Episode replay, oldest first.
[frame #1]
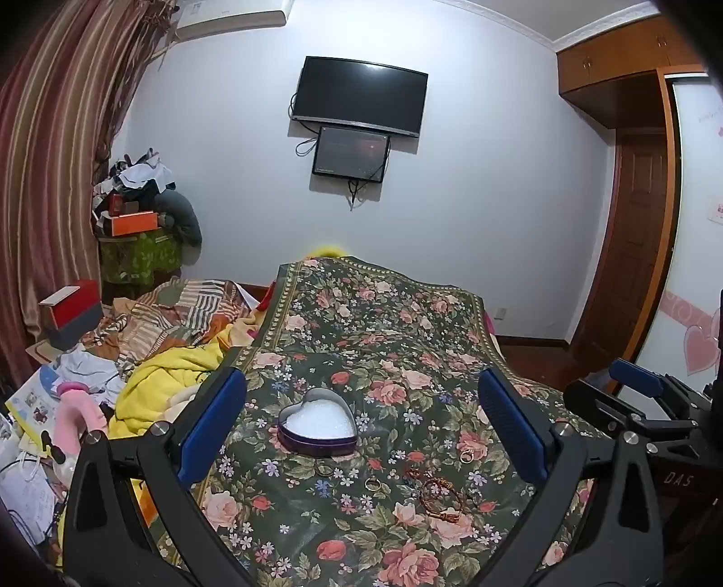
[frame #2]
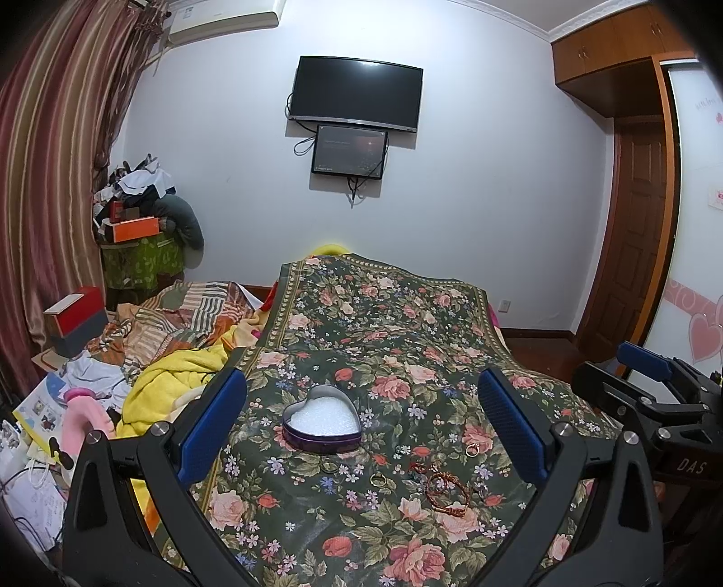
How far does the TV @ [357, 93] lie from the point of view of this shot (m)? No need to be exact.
1.3
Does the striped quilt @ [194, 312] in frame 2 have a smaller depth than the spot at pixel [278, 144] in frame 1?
Yes.
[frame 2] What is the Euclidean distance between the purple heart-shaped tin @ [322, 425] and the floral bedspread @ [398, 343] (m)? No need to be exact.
0.3
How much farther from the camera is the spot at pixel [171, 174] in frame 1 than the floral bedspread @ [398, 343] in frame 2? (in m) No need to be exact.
0.7
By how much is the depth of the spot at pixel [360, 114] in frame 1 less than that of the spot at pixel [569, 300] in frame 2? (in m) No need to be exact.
0.5
